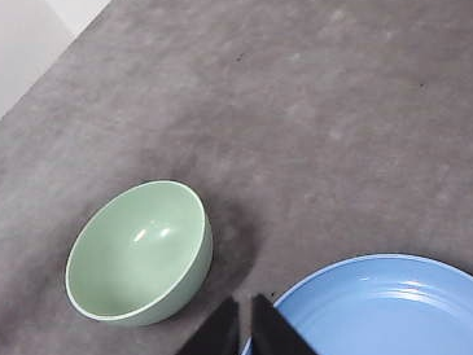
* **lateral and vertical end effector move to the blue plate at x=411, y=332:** 115 millimetres right / 173 millimetres down
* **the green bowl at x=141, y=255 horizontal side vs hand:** Left
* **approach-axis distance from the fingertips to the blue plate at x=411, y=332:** 231 millimetres
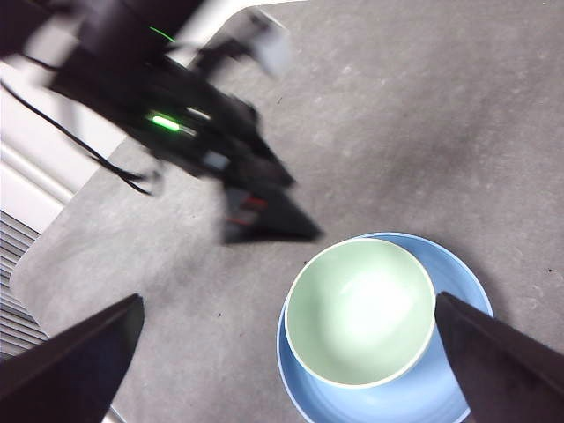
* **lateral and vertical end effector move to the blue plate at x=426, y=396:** 115 millimetres right / 196 millimetres down
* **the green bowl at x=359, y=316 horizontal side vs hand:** Right
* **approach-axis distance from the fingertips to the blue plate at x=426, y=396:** 153 millimetres
